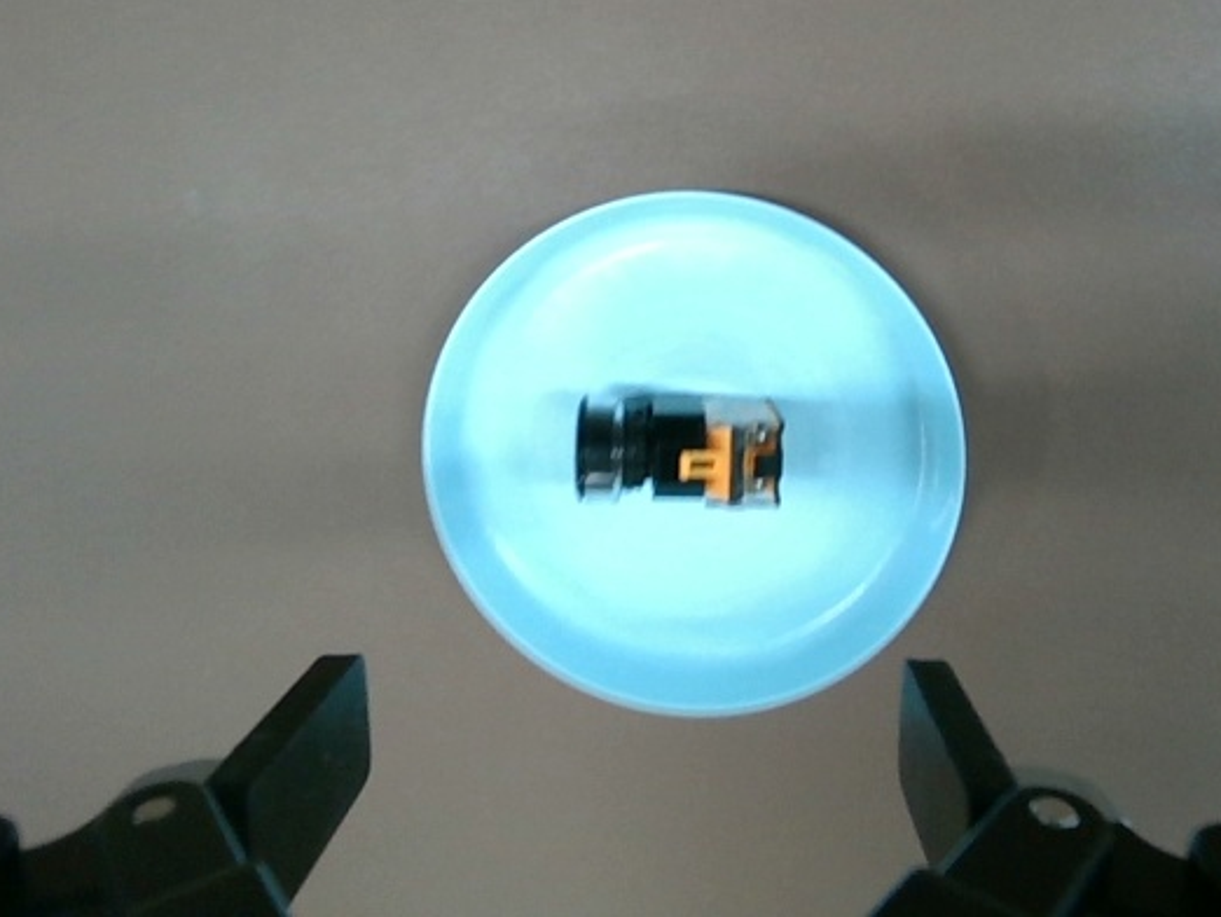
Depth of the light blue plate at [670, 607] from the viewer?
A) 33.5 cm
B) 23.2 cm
A

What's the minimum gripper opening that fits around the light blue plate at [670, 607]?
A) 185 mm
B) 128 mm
A

